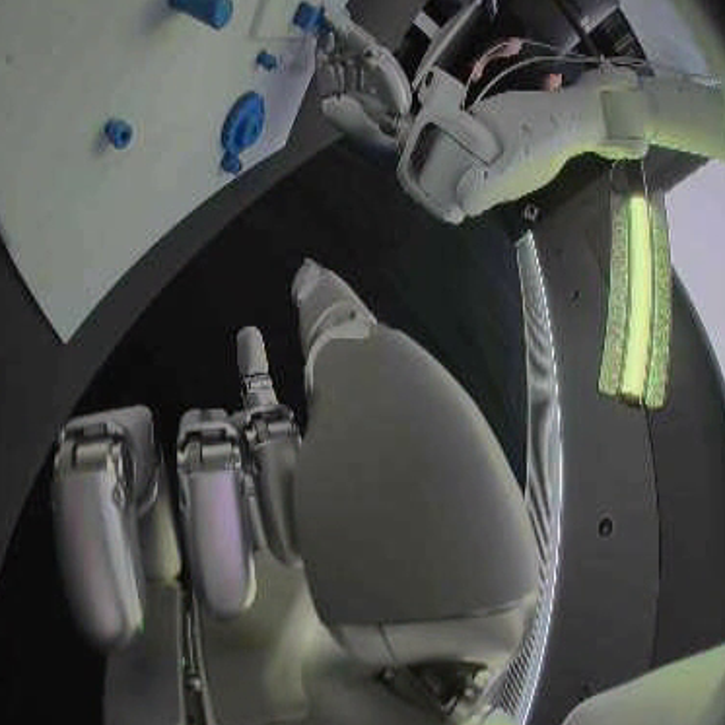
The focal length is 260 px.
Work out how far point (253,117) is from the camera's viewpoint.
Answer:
Around 8.8 inches
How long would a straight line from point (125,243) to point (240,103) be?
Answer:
Around 6.3 inches
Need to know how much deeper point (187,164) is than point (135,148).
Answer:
Around 2.8 inches
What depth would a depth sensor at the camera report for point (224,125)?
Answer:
Around 8.1 inches
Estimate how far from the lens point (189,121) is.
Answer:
Around 6.2 inches
